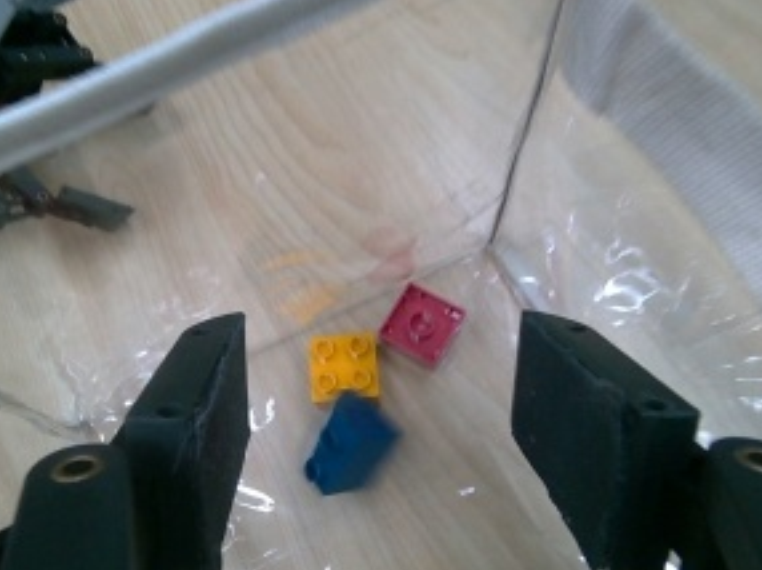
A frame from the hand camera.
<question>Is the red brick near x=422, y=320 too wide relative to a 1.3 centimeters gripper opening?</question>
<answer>Yes.</answer>
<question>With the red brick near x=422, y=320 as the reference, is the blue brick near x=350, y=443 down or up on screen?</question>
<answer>Down.</answer>
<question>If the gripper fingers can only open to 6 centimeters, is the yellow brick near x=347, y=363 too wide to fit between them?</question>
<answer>No.</answer>
